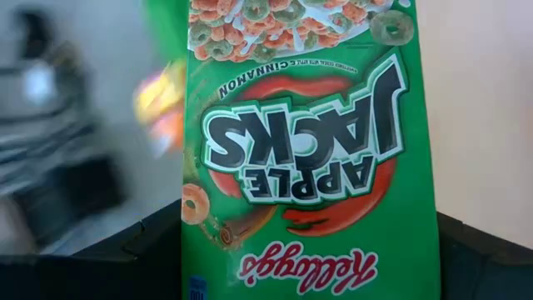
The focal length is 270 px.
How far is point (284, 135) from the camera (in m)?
0.078
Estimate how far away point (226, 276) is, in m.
0.074
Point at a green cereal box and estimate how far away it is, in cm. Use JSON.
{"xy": [310, 216], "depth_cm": 7.5}
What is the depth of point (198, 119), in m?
0.081
